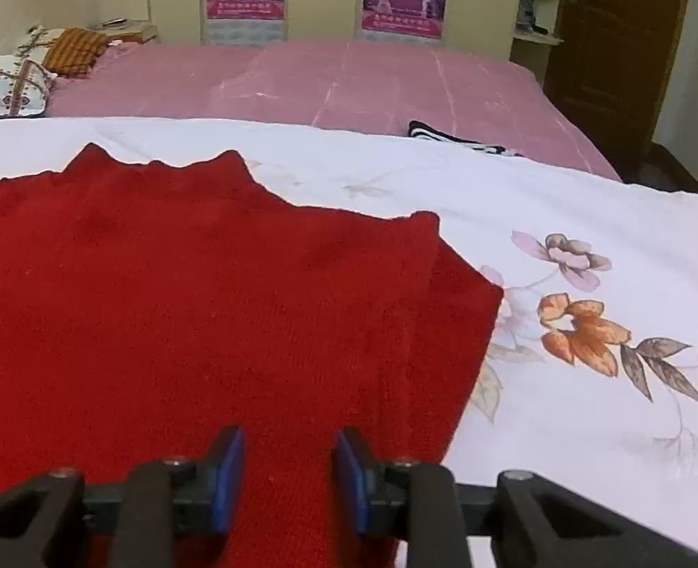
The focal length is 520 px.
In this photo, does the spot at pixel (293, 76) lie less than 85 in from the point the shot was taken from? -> Yes
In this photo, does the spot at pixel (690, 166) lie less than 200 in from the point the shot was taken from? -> Yes
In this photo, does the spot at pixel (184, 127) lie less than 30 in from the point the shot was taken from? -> Yes
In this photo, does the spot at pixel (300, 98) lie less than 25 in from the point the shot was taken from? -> No
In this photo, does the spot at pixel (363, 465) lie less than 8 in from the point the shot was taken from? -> Yes
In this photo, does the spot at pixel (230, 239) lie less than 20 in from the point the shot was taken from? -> Yes
